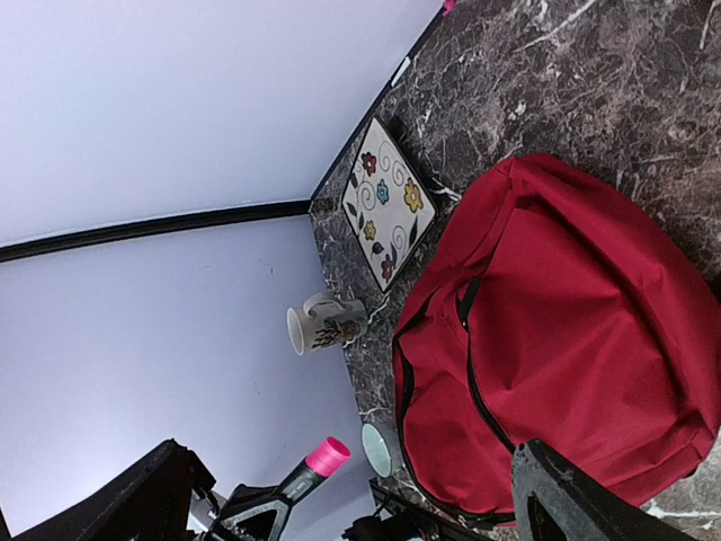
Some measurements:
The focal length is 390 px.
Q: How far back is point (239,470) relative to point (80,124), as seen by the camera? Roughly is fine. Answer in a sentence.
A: Depth difference is 32 centimetres.
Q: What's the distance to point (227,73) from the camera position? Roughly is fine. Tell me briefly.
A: Approximately 47 centimetres.
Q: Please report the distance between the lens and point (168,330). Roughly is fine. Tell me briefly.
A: Approximately 81 centimetres.
